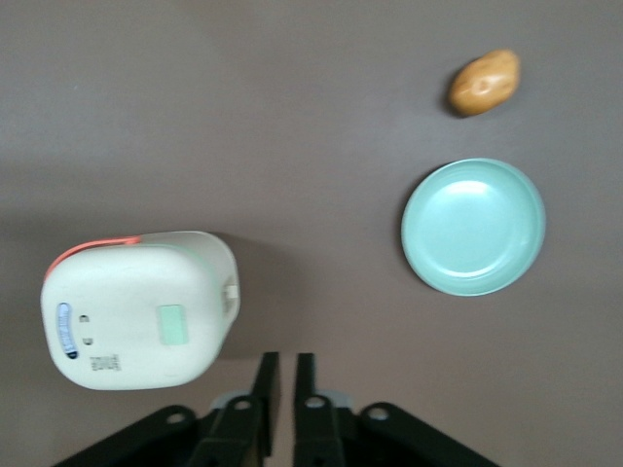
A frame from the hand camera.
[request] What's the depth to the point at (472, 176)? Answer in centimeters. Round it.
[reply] The point at (472, 176) sits about 53 centimeters away.
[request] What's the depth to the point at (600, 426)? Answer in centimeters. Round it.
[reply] The point at (600, 426) sits about 60 centimeters away.
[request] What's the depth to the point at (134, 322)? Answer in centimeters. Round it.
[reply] The point at (134, 322) sits about 39 centimeters away.
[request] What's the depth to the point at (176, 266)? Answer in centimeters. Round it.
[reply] The point at (176, 266) sits about 39 centimeters away.
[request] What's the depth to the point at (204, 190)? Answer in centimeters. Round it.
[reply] The point at (204, 190) sits about 55 centimeters away.
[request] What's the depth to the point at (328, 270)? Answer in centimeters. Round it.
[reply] The point at (328, 270) sits about 57 centimeters away.
